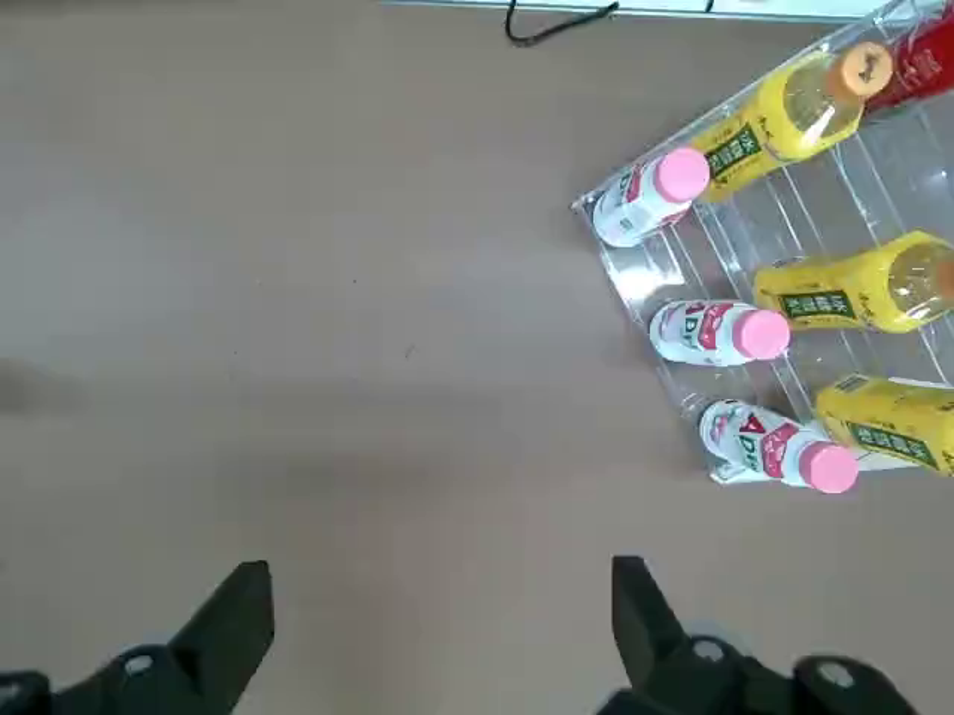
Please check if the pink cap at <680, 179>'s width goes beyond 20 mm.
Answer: yes
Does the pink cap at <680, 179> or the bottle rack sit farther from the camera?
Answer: The bottle rack is the more distant one.
